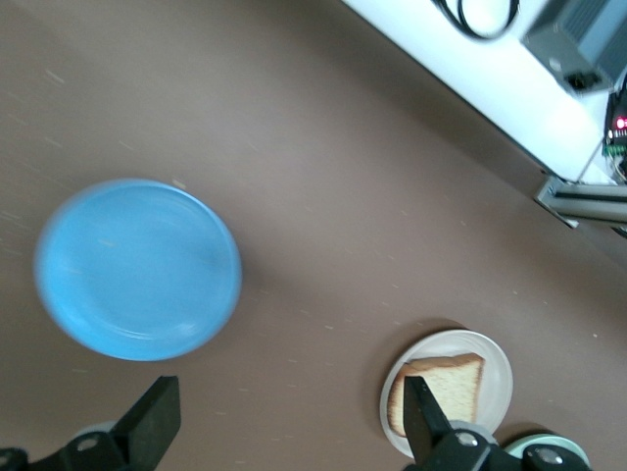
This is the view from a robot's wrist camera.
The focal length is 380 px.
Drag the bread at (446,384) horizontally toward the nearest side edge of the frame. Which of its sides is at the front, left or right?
right
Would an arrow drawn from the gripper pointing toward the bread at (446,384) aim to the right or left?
right
